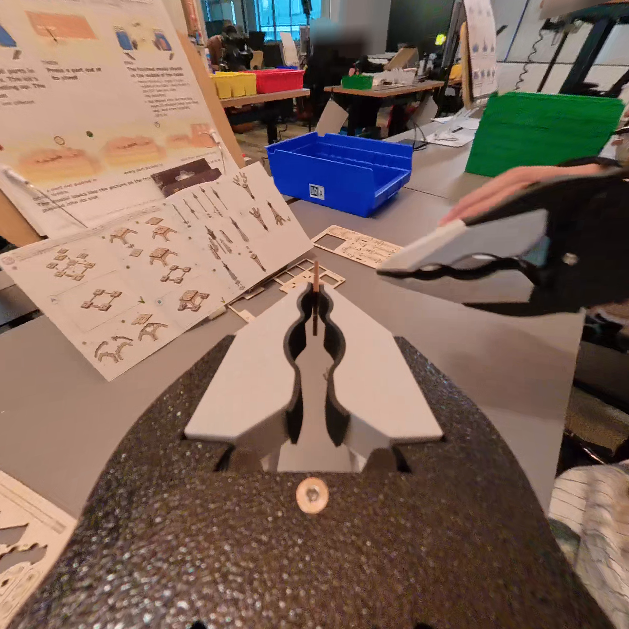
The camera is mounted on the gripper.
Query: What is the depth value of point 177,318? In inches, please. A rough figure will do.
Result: 14 in
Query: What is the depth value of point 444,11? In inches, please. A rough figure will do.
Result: 168 in
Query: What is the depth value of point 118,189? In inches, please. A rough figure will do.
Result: 14 in
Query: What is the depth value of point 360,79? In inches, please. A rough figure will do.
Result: 110 in
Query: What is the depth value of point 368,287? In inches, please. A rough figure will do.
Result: 16 in
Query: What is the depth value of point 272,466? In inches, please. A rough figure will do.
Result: 9 in
